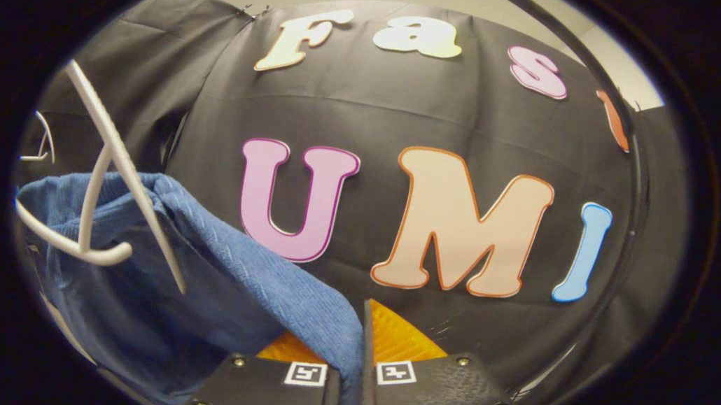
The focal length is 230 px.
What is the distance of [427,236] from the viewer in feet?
1.269

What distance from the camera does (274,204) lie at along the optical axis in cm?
45.0

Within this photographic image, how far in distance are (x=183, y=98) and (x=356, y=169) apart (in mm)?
690

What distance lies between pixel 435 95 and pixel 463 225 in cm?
32.3

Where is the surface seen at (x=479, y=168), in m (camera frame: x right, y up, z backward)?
(0.234, 0.078, -0.390)

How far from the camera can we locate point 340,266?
0.412m

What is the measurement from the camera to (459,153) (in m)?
0.398

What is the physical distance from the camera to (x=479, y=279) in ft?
1.220

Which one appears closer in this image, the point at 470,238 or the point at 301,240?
the point at 470,238

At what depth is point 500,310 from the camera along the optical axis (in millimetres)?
349

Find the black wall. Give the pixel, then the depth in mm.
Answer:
(409, 114), 425 mm

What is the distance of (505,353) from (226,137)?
0.957 meters

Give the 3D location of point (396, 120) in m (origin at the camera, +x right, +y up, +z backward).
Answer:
(0.075, 0.192, -0.427)

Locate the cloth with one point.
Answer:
[241, 267]

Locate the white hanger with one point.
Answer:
(92, 197)

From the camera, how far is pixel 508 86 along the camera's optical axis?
40.1 centimetres

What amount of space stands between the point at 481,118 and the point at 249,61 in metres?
0.743

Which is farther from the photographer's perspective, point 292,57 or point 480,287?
point 292,57

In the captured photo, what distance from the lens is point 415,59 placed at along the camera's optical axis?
448mm
